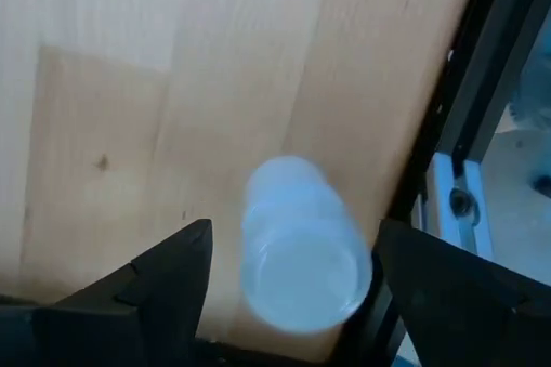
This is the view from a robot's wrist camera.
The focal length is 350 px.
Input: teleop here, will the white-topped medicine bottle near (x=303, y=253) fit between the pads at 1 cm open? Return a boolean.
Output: False
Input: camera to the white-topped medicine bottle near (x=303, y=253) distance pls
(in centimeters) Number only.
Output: 8.2
